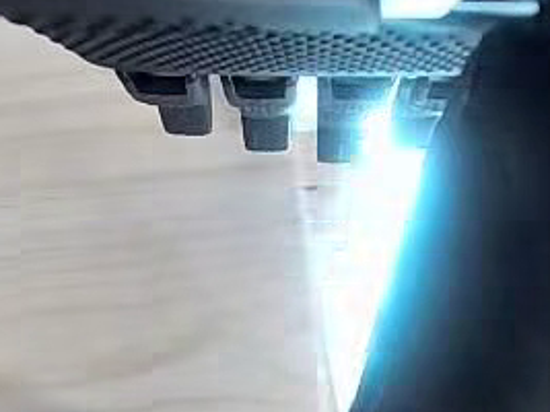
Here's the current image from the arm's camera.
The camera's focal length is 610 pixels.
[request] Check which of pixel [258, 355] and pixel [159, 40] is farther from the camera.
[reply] Pixel [258, 355].
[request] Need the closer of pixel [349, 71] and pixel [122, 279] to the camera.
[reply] Pixel [349, 71].
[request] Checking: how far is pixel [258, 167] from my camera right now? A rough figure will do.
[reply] 20 cm.
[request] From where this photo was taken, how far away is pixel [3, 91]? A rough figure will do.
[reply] 20 cm.
